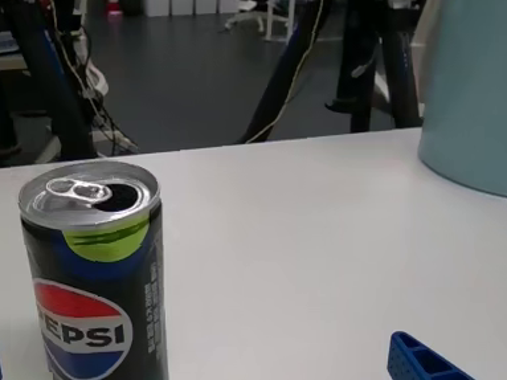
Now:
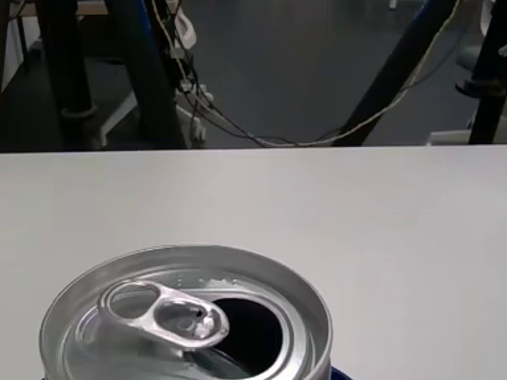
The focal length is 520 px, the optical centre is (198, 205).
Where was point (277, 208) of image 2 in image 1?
[170, 190]
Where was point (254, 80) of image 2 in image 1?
[168, 123]
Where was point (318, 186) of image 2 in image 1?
[201, 173]
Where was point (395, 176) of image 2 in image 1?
[258, 162]
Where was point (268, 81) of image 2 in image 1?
[181, 123]
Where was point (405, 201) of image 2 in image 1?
[264, 177]
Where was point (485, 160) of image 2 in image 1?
[324, 147]
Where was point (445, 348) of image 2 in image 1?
[283, 256]
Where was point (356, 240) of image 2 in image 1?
[228, 203]
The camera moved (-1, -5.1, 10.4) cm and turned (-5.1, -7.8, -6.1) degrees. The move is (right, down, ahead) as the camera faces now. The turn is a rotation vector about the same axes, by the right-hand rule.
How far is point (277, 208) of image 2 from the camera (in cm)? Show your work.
In image 1: (170, 190)
Lens distortion: small
Without the rotation = (170, 190) rotated by (5.1, 7.8, 6.1) degrees = (245, 144)
Shift in y = 144 - 208 = -64 px
Pixels from centre = 144 - 205 = -61 px
Depth = (focal length × move down - pixels from centre × move ahead) / shift = (520 × (-5.1) - (-61) × 10.4) / (-64) = (-2652 - (-634.4)) / (-64) = -2017.6 / (-64) = 31.5 cm
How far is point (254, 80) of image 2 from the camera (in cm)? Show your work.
In image 1: (168, 123)
Lens distortion: small
Without the rotation = (168, 123) rotated by (5.1, 7.8, 6.1) degrees = (251, 76)
Shift in y = 76 - 80 = -4 px, too small to triangulate
Depth by eye ≈ 292.3 cm
